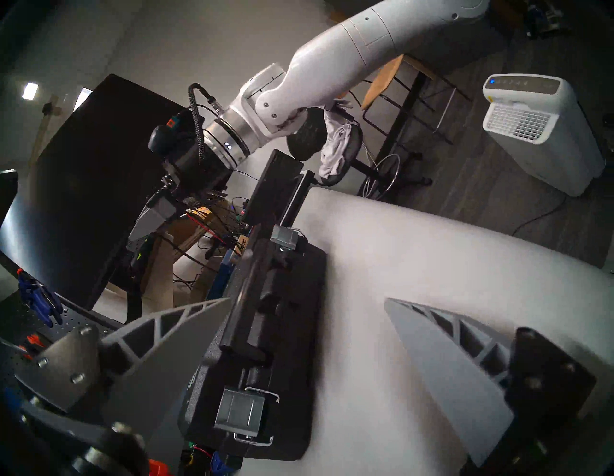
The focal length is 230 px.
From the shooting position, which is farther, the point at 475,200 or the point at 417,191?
the point at 417,191

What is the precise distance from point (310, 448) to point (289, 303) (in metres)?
0.13

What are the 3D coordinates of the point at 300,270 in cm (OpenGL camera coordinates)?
(-0.7, -3.7, -27.9)

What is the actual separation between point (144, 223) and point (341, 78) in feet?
1.07

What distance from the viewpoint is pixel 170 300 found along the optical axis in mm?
937

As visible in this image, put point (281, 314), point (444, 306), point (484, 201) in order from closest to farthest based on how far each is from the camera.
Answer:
1. point (444, 306)
2. point (281, 314)
3. point (484, 201)

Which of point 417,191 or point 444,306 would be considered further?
point 417,191

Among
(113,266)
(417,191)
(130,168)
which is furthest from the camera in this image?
(417,191)

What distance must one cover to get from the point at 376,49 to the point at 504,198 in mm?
1072

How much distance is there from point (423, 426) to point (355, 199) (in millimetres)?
279

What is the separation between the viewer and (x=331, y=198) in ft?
1.48

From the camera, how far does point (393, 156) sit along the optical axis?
199.0cm

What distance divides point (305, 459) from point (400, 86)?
9.126ft

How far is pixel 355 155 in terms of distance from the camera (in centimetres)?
159.2

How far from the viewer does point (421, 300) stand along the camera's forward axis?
0.15 meters

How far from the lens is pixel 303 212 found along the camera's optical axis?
2.070ft

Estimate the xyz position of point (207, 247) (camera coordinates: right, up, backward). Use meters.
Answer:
(-0.750, -0.064, -1.730)

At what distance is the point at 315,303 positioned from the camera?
0.907ft

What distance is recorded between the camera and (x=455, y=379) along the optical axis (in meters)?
0.06

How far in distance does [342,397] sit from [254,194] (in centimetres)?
81.8

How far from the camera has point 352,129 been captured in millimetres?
1595

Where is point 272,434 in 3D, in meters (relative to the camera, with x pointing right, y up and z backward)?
(-0.028, -0.158, -0.168)

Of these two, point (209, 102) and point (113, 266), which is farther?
point (113, 266)
